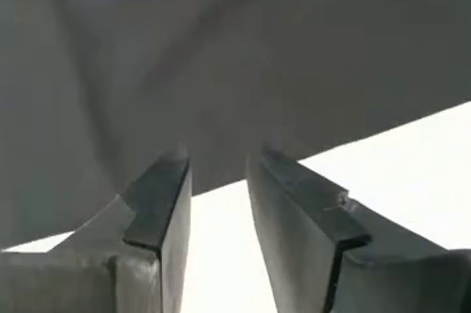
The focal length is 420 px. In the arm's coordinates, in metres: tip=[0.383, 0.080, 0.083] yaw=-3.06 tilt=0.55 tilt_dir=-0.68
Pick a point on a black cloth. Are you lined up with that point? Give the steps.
Black cloth: pixel (213, 5)
Spot straight below the gripper: (283, 142)
Gap right in the image: about -0.032 m
Gap up in the image: about 0.065 m
Image right, in the arm's axes = (cos(yaw), sin(yaw)) = (cos(-3.06), sin(-3.06)) = (-0.997, -0.082)
Image up, in the arm's axes = (-sin(yaw), cos(yaw)) = (0.082, -0.997)
Move = gap right * image right + gap up * image up = -0.032 * (-0.997, -0.082) + 0.065 * (0.082, -0.997) = (0.037, -0.062) m
New position = tip + move = (0.383, 0.080) + (0.037, -0.062) = (0.420, 0.018) m
Distance to move = sqrt(0.037^2 + (-0.062)^2) = 0.072 m
Lined up (within 0.02 m)? 0.072 >= 0.02, so no
